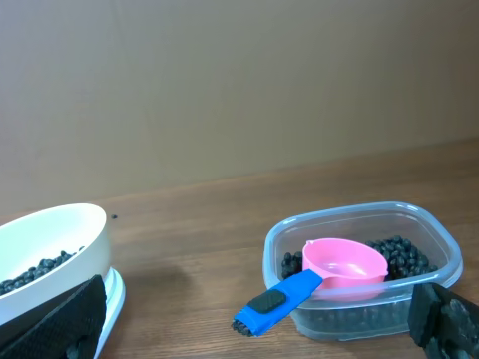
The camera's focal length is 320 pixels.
1. For alignment with the white bowl at (65, 227), is a rightward move of the end effector required? Answer yes or no.
no
2. For alignment with the pink scoop at (349, 264), is a rightward move of the end effector required? Answer yes or no.
yes
3. find the forward offset of the pink scoop at (349, 264) from the fingertips along the gripper's axis
(in inches) Roughly is fine. Just the number.
7
